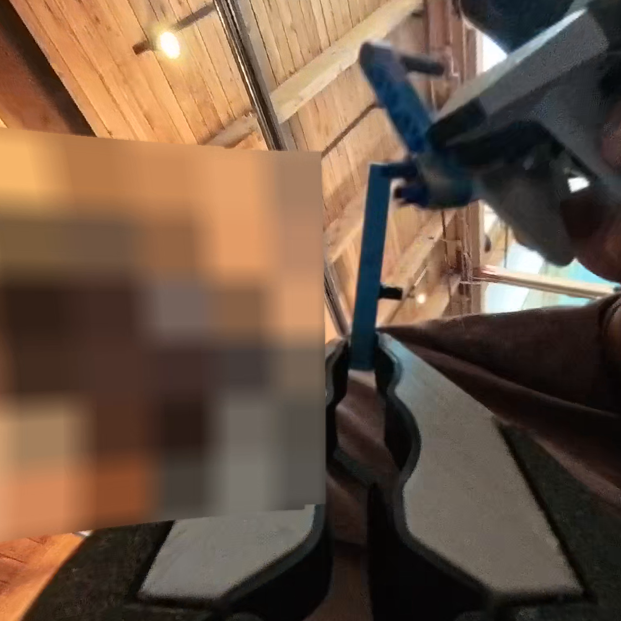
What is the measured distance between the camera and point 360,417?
1.294ft

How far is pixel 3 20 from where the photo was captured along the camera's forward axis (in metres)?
2.29

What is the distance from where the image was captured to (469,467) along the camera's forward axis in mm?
77

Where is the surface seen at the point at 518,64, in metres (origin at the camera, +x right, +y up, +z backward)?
(0.061, 0.068, -0.136)

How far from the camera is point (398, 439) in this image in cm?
9.9

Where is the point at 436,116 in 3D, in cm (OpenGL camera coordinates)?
(3.8, 5.2, -13.5)

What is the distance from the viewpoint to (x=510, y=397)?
356 mm

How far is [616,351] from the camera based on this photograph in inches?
12.89

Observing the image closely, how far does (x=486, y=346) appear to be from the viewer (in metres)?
0.39

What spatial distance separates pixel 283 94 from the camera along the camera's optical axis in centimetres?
362.2

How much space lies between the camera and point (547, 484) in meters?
0.07
